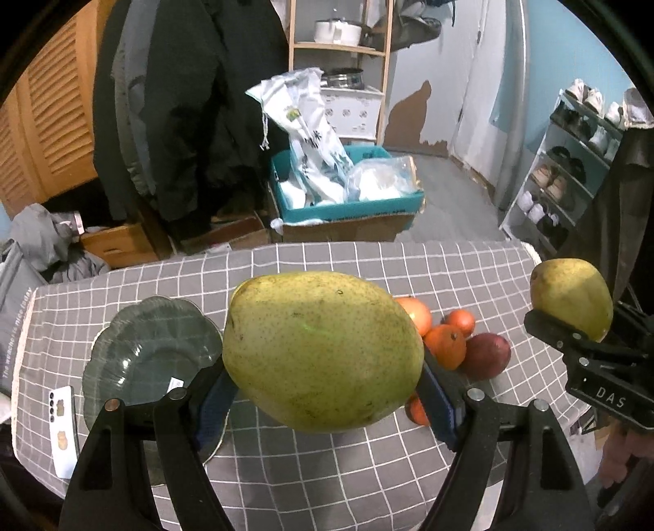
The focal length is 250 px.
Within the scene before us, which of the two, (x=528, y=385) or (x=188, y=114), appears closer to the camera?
(x=528, y=385)

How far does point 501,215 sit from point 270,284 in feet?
5.416

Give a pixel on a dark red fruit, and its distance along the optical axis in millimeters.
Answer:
[487,355], 262 millimeters

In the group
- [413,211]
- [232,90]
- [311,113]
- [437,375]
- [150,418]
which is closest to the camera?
[150,418]

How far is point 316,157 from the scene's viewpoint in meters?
0.526

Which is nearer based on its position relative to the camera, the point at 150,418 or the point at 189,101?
the point at 150,418

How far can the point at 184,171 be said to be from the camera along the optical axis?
0.460 m

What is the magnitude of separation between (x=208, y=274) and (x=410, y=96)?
5.466 ft

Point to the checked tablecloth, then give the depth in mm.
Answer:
(368, 462), 216 mm

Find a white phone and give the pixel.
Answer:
[63,433]

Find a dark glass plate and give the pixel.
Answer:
[151, 351]

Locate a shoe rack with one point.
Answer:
[572,163]

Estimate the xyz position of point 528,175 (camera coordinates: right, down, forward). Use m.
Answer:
(0.979, -0.481, 0.839)

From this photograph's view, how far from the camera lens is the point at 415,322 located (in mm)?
286

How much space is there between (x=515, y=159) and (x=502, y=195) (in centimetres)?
24.8

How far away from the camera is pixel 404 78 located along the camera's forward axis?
1.164m

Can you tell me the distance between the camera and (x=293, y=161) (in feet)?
1.730

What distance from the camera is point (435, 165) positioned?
1539 mm

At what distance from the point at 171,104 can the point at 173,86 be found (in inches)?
1.59

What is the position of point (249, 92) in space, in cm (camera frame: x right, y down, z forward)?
(-14.8, -35.8, 37.9)

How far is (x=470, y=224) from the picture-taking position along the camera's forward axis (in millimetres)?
1140

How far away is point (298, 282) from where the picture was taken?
79mm

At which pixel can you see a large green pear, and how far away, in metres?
[323, 351], 0.068 metres
